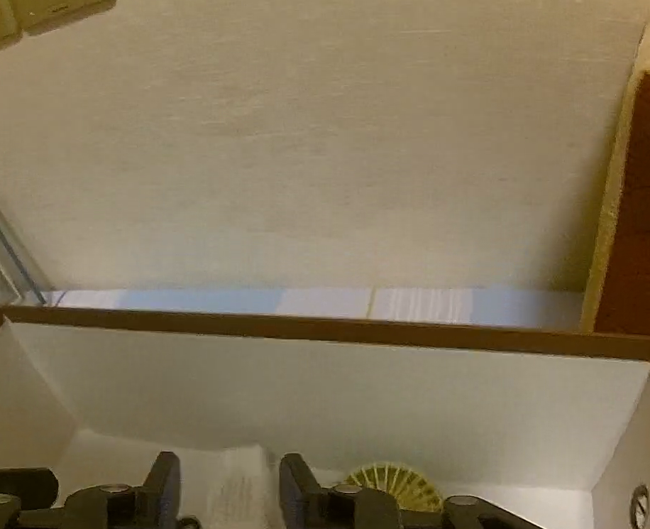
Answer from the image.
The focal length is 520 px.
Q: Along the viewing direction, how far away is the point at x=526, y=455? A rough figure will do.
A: About 24 centimetres.
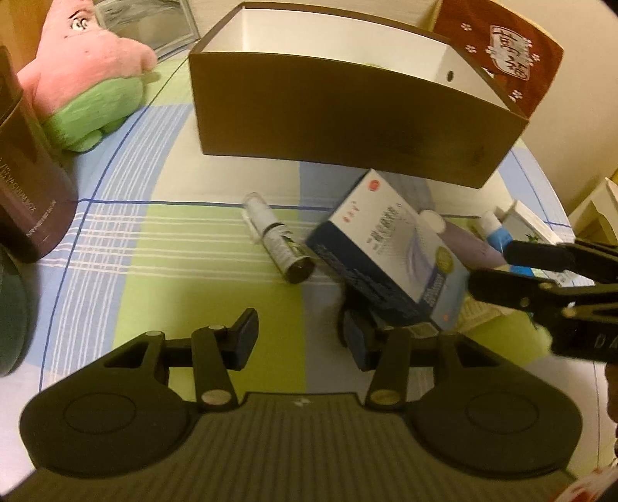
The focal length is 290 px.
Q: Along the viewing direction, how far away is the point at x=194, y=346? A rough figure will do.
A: About 9 centimetres.
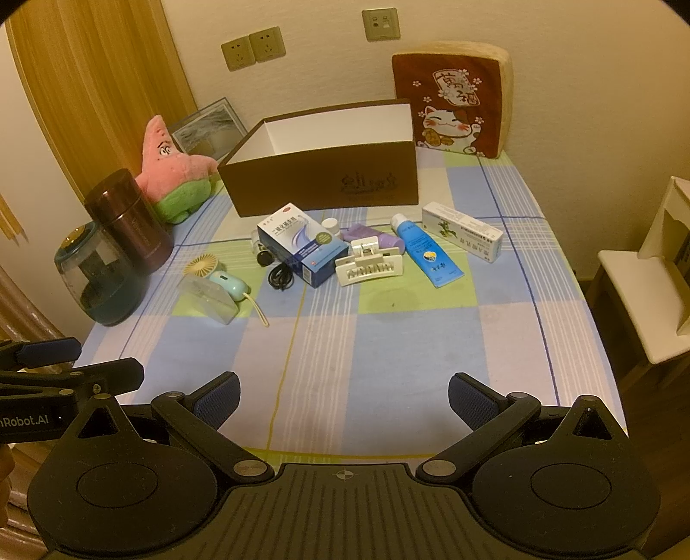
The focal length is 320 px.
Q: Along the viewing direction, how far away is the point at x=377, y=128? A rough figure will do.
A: About 64 centimetres.
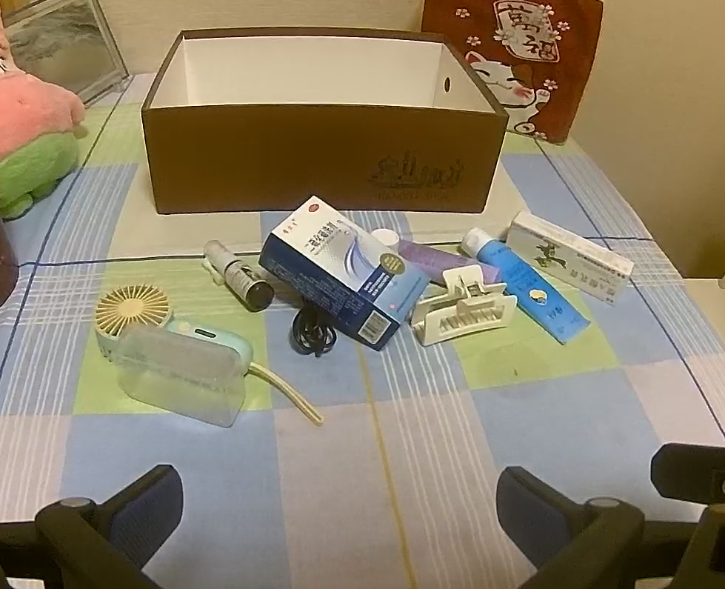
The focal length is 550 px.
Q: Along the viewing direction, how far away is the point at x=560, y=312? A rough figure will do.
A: About 48 centimetres.
